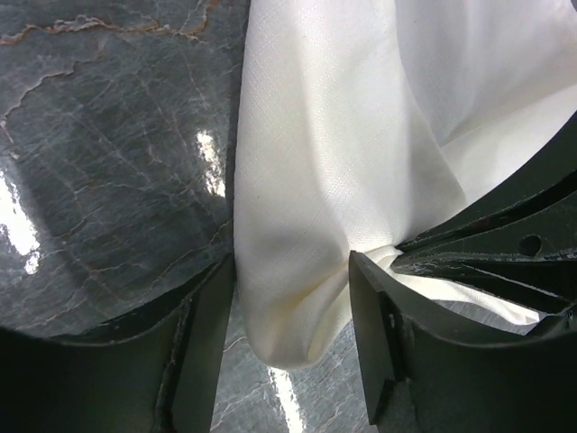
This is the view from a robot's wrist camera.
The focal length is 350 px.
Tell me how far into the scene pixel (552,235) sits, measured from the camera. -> From the viewpoint of this photo, pixel (552,235) is 12.0 cm away.
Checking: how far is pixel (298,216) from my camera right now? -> Seen from the camera, pixel (298,216) lies at a depth of 15.2 cm.
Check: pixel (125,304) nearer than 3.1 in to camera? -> no
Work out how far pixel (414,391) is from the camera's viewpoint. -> The camera sees pixel (414,391) at a depth of 6.9 cm.
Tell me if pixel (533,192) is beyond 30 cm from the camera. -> no
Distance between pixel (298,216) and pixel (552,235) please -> Between pixel (298,216) and pixel (552,235), the distance is 9.3 cm.
